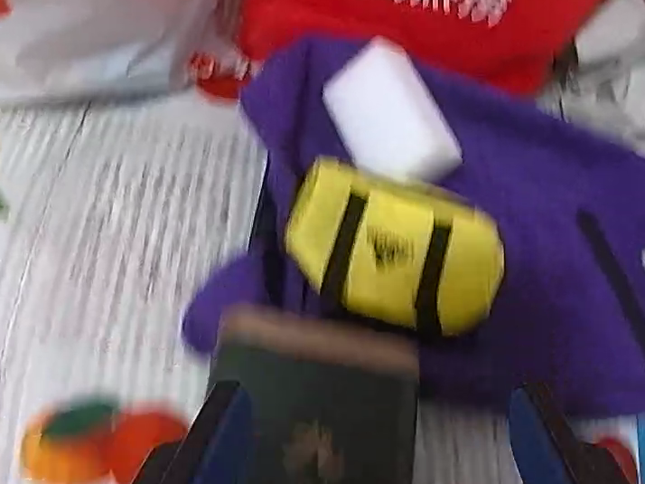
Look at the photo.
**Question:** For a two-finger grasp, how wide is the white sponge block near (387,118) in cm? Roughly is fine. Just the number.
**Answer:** 6

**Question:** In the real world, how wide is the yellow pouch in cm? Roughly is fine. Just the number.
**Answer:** 11

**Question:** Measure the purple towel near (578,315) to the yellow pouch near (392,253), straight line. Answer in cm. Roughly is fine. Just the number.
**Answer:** 14

